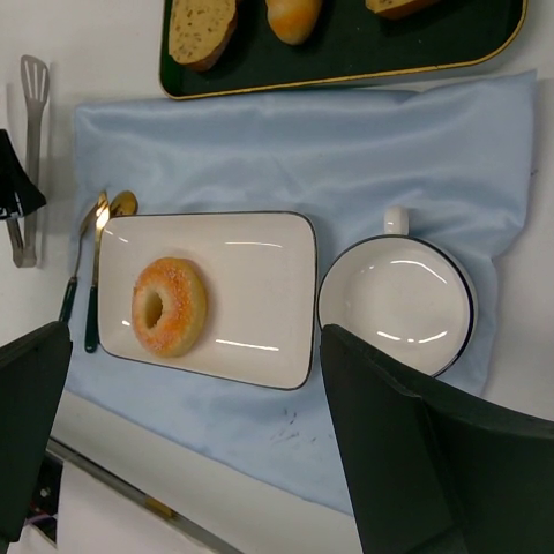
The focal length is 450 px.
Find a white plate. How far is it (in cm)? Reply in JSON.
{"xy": [253, 259], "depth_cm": 41.2}
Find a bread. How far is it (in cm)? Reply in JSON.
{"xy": [202, 23], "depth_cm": 42.7}
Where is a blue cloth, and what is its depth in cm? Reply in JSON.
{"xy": [332, 156], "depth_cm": 37.8}
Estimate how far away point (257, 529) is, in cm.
43.8
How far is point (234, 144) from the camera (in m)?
0.431
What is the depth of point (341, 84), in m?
0.377
